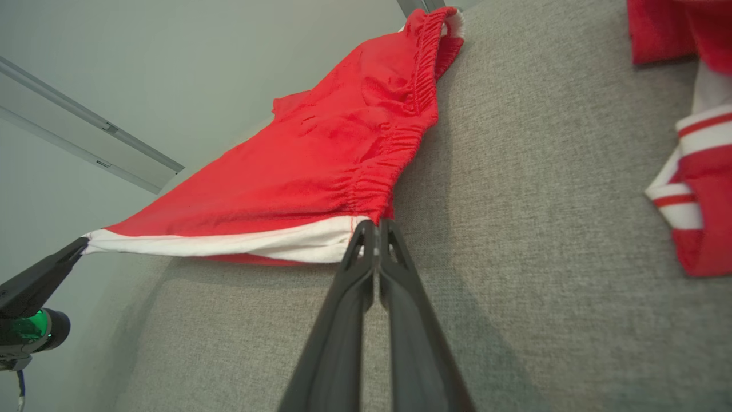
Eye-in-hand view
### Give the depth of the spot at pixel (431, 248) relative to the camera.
13.4 cm.

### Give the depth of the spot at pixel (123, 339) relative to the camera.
29.2 cm.

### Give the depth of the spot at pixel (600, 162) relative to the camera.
11.1 cm.

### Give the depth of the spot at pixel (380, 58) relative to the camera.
19.3 cm.

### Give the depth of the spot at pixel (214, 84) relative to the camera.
65.0 cm.

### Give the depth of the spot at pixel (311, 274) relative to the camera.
17.1 cm.

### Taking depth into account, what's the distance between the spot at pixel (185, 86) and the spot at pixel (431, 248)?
76.5 cm.

